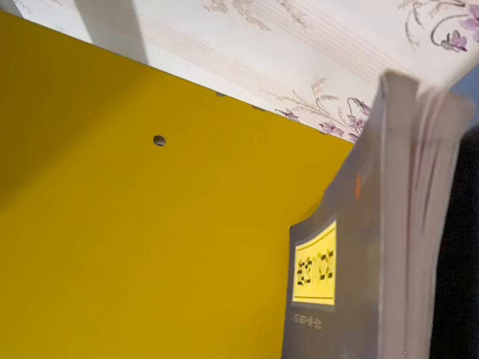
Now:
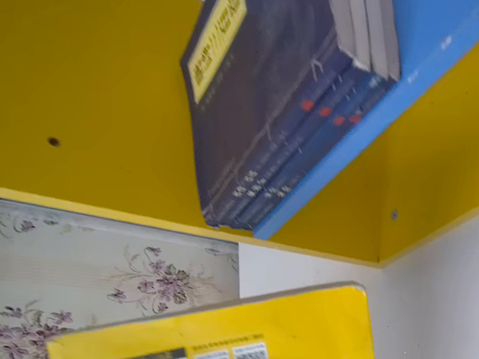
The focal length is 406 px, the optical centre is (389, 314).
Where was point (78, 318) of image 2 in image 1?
hidden
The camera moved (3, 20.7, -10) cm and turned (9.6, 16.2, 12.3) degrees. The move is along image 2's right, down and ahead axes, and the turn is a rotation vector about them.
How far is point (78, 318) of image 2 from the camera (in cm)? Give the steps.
In image 1: hidden, so can't triangulate
Depth ≈ 63.8 cm
